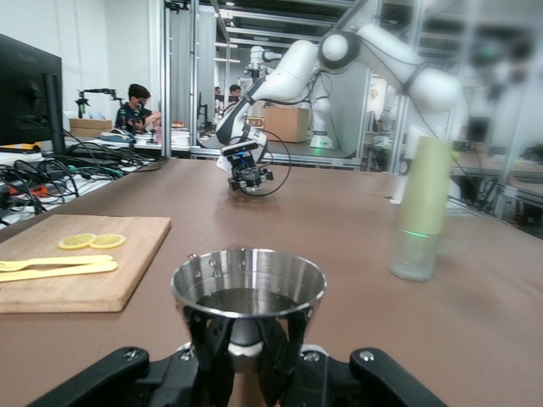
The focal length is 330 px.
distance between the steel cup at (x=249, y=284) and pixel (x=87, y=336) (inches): 13.0
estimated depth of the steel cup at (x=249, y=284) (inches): 4.8
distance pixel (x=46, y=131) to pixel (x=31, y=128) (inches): 2.7
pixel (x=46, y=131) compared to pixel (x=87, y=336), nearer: pixel (x=87, y=336)
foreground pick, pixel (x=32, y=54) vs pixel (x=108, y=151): pixel (x=32, y=54)
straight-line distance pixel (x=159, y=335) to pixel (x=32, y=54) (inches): 46.3
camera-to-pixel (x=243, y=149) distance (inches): 38.1
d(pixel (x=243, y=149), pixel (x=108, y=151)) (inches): 30.1
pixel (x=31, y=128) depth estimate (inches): 43.8
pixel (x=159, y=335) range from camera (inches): 14.6
